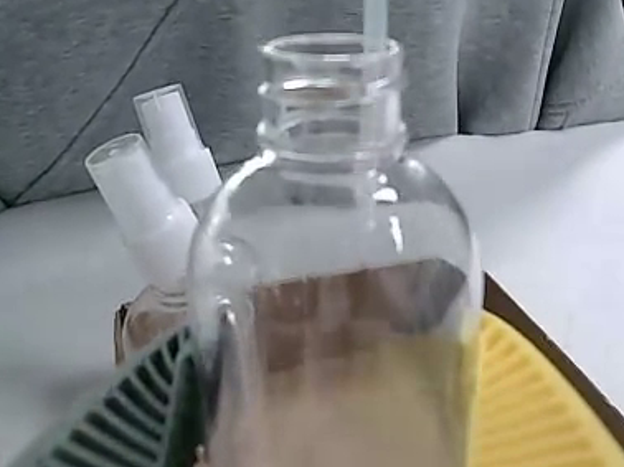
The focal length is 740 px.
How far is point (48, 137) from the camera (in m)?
0.40
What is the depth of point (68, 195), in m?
0.46
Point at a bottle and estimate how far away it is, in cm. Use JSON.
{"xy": [334, 319], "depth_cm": 9.3}
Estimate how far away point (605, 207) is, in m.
0.41
